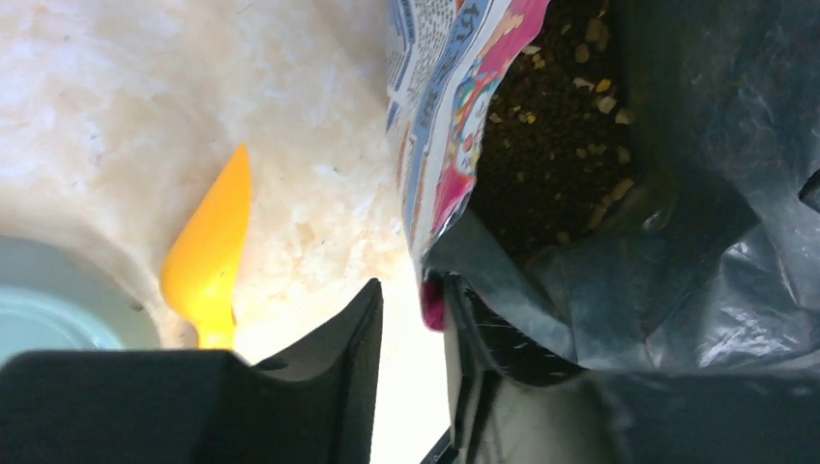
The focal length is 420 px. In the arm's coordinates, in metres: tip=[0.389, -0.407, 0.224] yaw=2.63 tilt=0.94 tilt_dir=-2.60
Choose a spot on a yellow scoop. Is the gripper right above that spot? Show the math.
Yellow scoop: at (200, 266)
Where the gripper would land: (265, 237)
Offset right in the image ≈ -0.051 m
Offset up in the image ≈ -0.009 m
Image right, in the arm's axes = (cos(yaw), sin(yaw)) = (cos(2.63), sin(2.63)) = (-0.872, 0.490)
Image up, in the arm's axes = (-sin(yaw), cos(yaw)) = (-0.490, -0.872)
Move = offset right × image right + offset up × image up = -0.051 × (-0.872, 0.490) + (-0.009) × (-0.490, -0.872) = (0.049, -0.017) m
Target = tip + move = (0.389, -0.407) + (0.049, -0.017) = (0.438, -0.424) m
Distance to move = √(0.049² + (-0.017)²) = 0.052 m
Lined up (within 0.02 m)? 0.052 ≥ 0.02, so no
